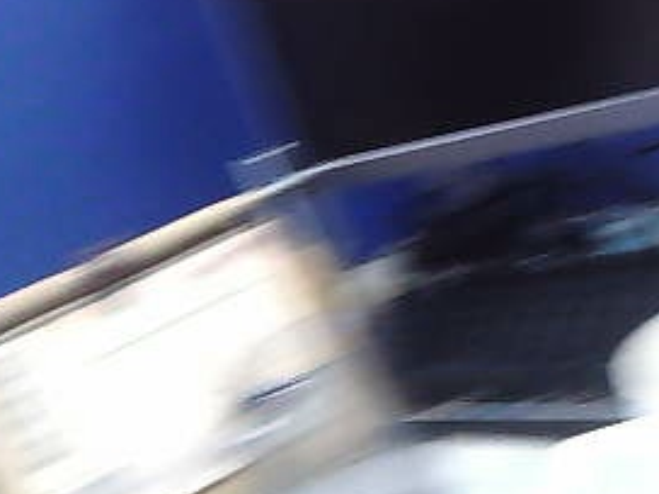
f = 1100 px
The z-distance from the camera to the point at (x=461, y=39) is 22.2 inches.
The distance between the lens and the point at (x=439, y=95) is 23.0 inches.
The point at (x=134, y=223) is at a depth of 34.4 inches.
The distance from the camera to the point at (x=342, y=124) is 24.8 inches.
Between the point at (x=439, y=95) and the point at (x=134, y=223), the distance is 14.2 inches.
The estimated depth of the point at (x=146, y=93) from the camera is 34.9 inches.
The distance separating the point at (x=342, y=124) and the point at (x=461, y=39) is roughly 3.7 inches.
